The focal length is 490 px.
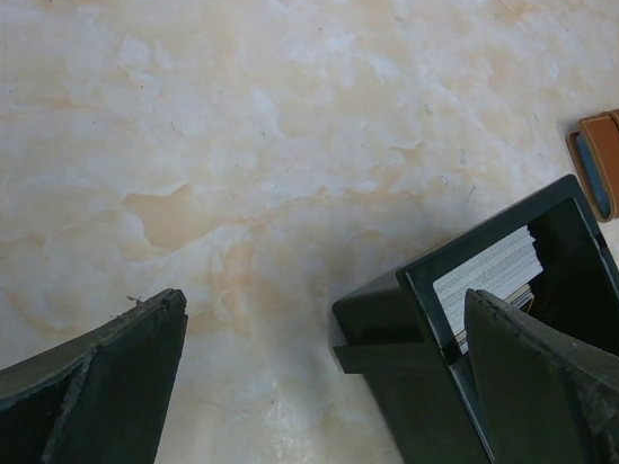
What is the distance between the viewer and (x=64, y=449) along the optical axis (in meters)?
0.08

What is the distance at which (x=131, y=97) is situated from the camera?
22.3 centimetres

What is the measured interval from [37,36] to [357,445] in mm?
234

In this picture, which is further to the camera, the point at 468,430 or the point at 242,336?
the point at 242,336

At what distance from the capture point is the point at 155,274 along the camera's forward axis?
0.21 meters

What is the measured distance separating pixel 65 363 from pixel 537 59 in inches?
15.54

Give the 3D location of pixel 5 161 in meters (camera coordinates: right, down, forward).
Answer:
(-0.120, -0.028, 0.194)

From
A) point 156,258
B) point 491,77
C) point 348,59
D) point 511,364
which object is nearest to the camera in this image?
point 511,364

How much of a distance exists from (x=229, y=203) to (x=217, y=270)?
1.30 inches

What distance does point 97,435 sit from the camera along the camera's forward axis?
92mm

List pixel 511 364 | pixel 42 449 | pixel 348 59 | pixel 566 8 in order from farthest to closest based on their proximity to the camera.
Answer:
pixel 566 8 → pixel 348 59 → pixel 511 364 → pixel 42 449

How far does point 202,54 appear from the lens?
244 mm

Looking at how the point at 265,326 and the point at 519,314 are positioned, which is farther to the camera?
the point at 265,326

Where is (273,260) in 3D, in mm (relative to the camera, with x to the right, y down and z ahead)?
(-17, 14, 235)

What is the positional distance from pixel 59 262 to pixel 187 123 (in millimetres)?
85

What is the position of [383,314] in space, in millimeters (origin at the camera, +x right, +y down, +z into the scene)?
(30, 33, 193)

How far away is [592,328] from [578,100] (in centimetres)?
22.6

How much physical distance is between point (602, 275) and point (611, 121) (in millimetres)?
201

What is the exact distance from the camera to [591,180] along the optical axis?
0.36m

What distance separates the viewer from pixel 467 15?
1.140 ft

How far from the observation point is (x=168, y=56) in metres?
0.24

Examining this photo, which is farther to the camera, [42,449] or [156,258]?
[156,258]

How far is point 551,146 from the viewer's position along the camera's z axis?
356mm
